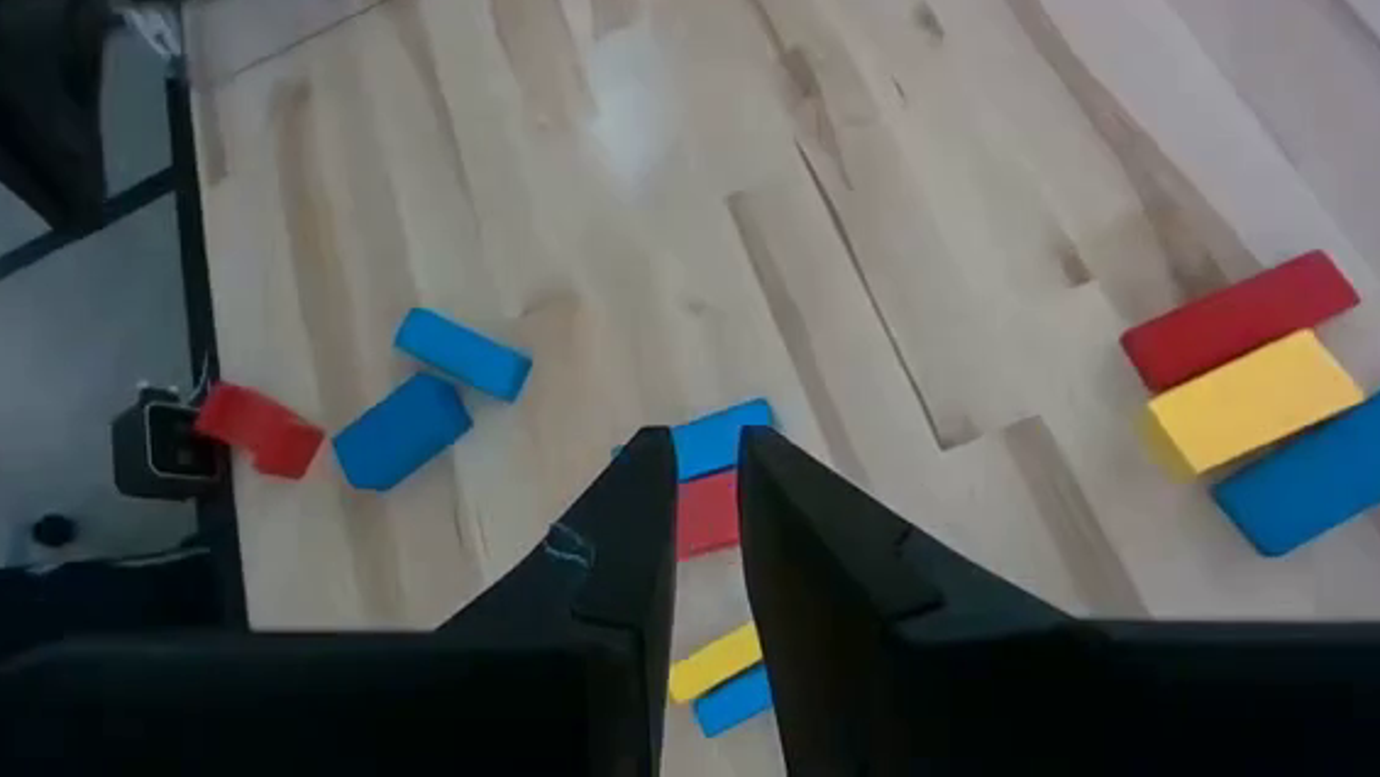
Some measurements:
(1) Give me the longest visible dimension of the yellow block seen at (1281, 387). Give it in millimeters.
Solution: 63 mm
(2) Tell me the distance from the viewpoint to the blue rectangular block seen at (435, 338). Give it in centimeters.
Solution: 41.8 cm
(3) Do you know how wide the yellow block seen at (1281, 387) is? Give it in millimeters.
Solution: 30 mm
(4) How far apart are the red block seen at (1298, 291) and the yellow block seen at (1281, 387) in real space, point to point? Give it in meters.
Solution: 0.046 m
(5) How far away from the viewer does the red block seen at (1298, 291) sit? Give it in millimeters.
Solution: 299 mm
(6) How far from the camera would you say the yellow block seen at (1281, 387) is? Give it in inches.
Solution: 11.0 in
